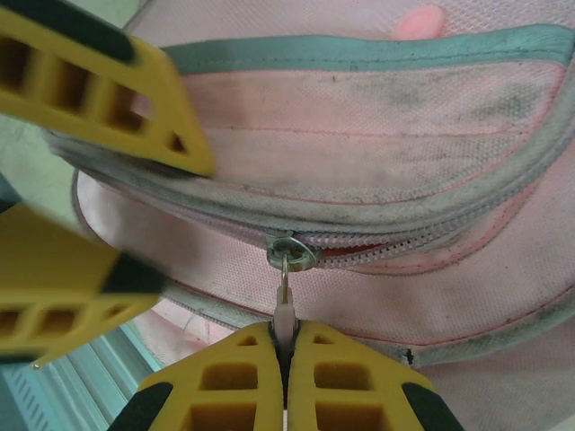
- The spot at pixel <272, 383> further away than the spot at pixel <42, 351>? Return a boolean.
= false
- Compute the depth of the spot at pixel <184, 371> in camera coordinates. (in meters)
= 0.07
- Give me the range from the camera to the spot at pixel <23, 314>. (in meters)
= 0.09
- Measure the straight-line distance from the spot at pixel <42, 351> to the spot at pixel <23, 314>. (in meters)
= 0.01
